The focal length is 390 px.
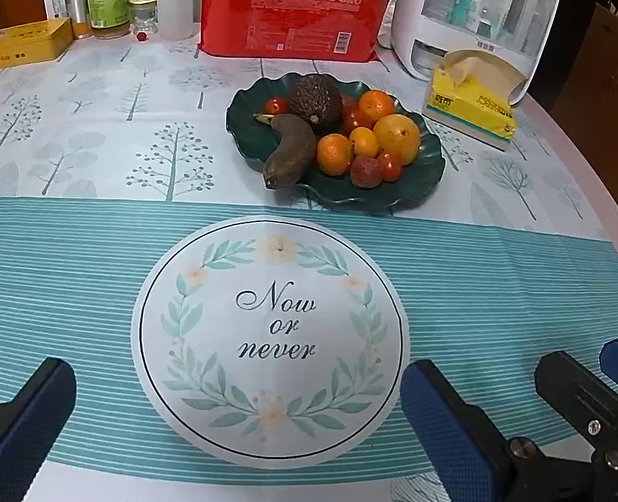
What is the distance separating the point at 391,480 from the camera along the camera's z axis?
8.60 inches

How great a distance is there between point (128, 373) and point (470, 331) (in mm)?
267

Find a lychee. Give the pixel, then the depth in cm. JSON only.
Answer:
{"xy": [366, 171], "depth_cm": 36.0}

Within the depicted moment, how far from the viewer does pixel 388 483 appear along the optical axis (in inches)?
8.53

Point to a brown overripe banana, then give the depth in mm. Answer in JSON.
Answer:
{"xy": [290, 150], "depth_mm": 319}

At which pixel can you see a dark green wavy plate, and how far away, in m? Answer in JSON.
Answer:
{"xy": [410, 191], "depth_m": 0.369}

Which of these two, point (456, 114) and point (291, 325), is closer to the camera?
point (291, 325)

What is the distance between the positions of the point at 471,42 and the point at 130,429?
0.657 metres

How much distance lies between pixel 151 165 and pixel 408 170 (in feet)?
0.880

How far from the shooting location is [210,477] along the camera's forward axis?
7.83 inches

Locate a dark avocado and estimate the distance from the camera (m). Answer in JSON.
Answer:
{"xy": [315, 101], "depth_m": 0.384}

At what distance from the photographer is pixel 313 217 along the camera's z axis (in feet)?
1.139

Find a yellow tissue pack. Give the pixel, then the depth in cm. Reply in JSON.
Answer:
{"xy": [470, 103], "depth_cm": 47.7}

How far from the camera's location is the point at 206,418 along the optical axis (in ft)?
0.727

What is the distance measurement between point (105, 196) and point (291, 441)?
10.30 inches

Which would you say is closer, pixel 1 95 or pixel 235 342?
pixel 235 342

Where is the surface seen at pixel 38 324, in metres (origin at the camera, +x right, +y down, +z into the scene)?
(-0.193, 0.054, 0.229)

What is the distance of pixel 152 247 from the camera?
0.293 meters

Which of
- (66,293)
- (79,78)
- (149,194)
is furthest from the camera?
(79,78)

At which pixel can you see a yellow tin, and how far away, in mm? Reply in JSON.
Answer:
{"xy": [21, 43], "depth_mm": 441}

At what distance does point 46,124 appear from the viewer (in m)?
0.371

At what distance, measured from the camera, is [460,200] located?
1.344 ft

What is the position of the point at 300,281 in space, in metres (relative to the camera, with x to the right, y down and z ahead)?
(-0.007, 0.023, 0.302)
